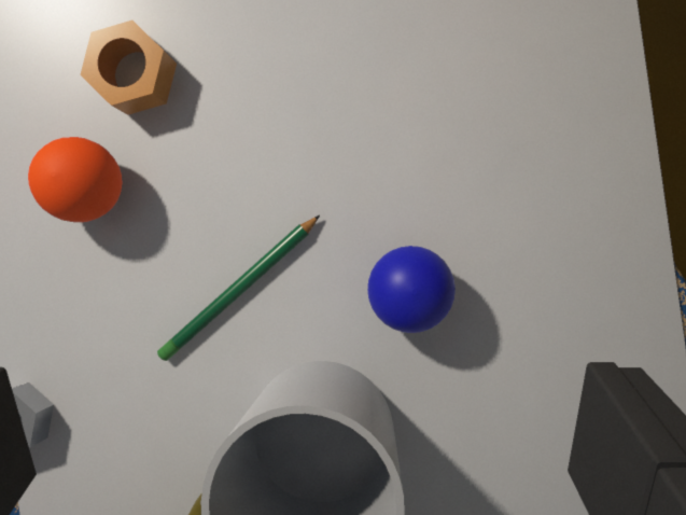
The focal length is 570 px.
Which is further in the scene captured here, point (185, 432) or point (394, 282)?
point (185, 432)

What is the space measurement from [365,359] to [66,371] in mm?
163

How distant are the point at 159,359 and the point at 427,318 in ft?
0.483

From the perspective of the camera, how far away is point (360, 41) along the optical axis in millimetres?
302

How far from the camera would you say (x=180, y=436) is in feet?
1.009

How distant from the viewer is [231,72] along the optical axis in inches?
12.01

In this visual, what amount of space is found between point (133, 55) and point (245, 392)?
0.192 metres

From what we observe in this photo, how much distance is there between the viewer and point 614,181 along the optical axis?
29.7 centimetres

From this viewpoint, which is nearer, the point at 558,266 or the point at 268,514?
the point at 268,514

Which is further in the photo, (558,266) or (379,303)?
(558,266)

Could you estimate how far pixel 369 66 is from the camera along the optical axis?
30.2 cm

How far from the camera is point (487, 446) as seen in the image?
11.82 inches

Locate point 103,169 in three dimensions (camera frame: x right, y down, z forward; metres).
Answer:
(-0.116, -0.043, 0.277)

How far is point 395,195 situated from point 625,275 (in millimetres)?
127

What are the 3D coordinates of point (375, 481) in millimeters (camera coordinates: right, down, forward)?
(17, 115, 292)

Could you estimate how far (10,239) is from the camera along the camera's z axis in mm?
311

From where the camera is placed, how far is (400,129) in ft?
0.989
